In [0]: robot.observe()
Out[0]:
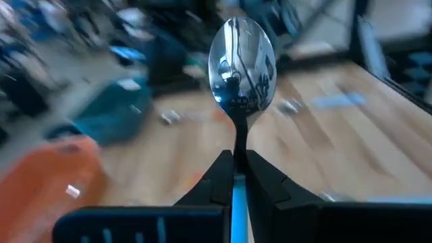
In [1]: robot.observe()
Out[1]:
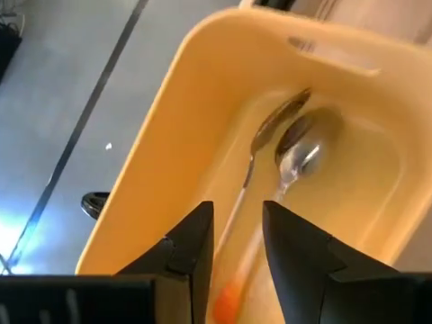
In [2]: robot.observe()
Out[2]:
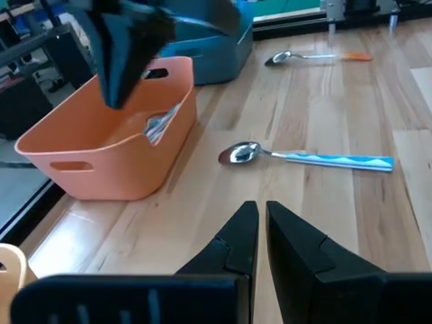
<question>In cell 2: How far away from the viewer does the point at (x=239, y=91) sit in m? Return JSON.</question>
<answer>{"answer_m": 0.451}</answer>
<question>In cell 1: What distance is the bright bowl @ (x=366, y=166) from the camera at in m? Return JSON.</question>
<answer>{"answer_m": 0.179}</answer>
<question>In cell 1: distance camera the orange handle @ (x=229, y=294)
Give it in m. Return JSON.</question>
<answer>{"answer_m": 0.208}</answer>
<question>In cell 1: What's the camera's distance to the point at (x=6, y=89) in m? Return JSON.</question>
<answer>{"answer_m": 2.136}</answer>
